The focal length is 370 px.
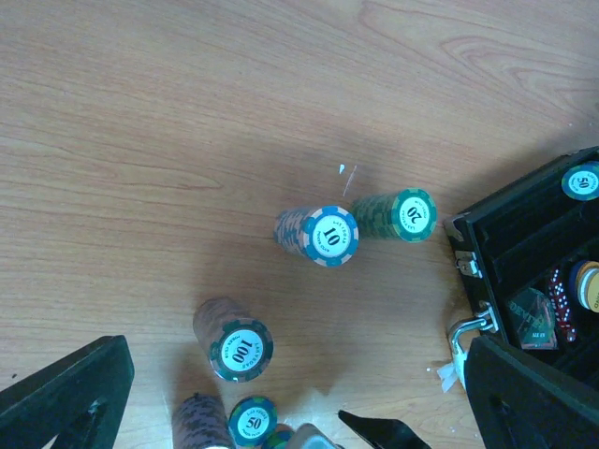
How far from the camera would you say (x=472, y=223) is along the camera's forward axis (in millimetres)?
326

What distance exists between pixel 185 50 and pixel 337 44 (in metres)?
0.128

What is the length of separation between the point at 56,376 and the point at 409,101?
34.3cm

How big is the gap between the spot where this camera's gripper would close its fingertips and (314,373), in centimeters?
23.6

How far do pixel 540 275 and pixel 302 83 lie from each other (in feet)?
1.001

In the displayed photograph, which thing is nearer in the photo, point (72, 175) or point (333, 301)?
point (72, 175)

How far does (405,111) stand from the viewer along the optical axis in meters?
0.339

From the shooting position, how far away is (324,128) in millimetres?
309

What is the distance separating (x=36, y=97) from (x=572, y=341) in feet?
1.795

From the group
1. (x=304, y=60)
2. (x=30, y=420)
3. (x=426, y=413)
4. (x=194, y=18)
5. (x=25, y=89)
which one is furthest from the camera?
(x=426, y=413)

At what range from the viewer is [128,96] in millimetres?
255

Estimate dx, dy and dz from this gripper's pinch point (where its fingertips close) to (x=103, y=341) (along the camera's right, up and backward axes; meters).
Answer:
(-0.046, 0.007, 0.009)

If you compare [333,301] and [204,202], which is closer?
[204,202]

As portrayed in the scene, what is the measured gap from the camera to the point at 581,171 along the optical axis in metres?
0.392

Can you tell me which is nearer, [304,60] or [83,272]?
[83,272]

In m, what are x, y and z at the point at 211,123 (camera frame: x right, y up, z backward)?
(-0.064, 0.078, -0.276)

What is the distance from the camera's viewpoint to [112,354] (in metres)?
0.086

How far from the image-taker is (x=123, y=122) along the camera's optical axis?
0.834 feet

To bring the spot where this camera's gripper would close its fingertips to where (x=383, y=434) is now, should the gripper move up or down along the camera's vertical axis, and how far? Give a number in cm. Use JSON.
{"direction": "down", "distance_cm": 9.8}

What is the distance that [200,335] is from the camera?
0.809ft

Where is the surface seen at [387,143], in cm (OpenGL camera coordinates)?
(8.3, 7.5, -33.2)

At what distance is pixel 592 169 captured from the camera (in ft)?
1.272

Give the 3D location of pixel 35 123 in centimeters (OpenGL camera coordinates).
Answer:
(-17.0, 6.7, -23.6)

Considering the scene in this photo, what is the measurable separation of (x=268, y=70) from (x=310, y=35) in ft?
0.165

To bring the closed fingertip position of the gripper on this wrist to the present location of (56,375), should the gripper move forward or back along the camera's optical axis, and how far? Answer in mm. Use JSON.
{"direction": "back", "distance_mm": 26}

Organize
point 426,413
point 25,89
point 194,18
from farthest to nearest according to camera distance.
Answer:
point 426,413 > point 194,18 > point 25,89

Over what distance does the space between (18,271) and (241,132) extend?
179 mm
